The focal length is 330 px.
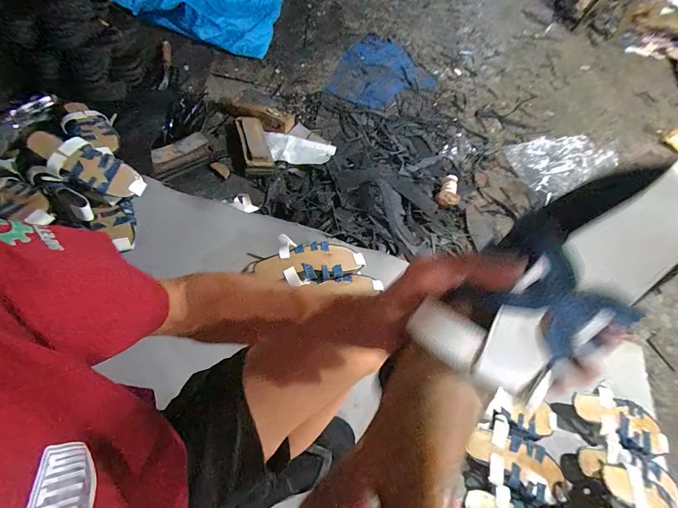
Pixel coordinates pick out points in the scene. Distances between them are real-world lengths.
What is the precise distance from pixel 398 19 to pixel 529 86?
2.206ft

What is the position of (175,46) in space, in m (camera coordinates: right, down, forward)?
(-0.616, -0.780, 1.234)

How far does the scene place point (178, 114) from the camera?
3.748 feet

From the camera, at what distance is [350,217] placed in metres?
0.927

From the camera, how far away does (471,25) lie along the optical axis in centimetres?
163.6

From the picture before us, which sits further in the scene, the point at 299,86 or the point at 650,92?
the point at 650,92

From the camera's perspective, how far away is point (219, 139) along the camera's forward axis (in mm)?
1009

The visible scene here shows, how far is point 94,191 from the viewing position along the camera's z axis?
2.416 feet

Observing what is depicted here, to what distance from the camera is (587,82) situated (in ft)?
4.880

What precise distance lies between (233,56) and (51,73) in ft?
1.923

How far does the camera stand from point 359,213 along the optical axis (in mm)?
943

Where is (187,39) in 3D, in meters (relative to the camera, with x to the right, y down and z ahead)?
(-0.588, -0.832, 1.271)

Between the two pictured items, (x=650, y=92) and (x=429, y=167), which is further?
(x=650, y=92)

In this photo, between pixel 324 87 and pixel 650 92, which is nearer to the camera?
pixel 324 87

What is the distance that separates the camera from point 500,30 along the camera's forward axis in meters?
1.660

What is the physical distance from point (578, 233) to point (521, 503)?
2.287 ft

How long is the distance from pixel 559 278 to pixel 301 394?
1.029ft

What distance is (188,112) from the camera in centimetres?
114.8

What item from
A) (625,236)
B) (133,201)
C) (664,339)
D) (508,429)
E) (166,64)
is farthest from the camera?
(166,64)

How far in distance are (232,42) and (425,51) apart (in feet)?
2.695

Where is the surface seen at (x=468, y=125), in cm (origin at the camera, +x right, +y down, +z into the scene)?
(52.6, -52.4, 133.7)

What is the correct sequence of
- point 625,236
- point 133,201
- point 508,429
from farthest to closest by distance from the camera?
1. point 133,201
2. point 508,429
3. point 625,236

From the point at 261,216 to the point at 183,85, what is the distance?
0.597 m
